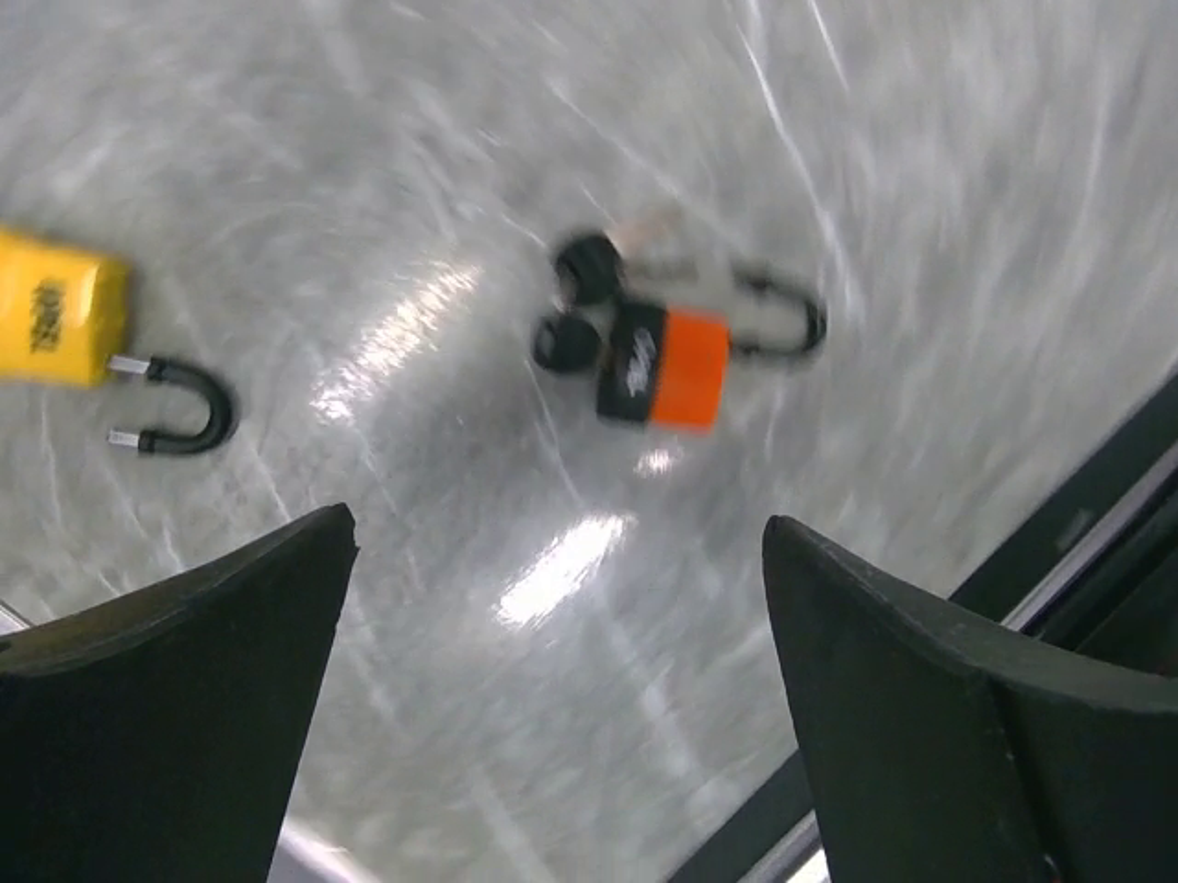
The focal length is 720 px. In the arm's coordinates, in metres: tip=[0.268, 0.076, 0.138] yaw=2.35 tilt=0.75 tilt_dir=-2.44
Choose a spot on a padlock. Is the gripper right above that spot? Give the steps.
Padlock: at (63, 295)
Spot straight below the gripper: (548, 447)
Error right in the picture ≈ -0.158 m
Error up in the picture ≈ 0.053 m
Picture right, in the arm's axes = (cos(yaw), sin(yaw)) = (cos(2.35), sin(2.35)) = (-0.703, 0.711)
Picture up, in the arm's axes = (-sin(yaw), cos(yaw)) = (-0.711, -0.703)
Move = error right × picture right + error up × picture up = -0.158 × (-0.703, 0.711) + 0.053 × (-0.711, -0.703) = (0.073, -0.150) m
Goal = tip + move = (0.268, 0.076) + (0.073, -0.150) = (0.341, -0.074) m
Distance to move = √(0.073² + (-0.150)²) = 0.167 m
Lined up (within 0.02 m)? 0.167 ≥ 0.02, so no
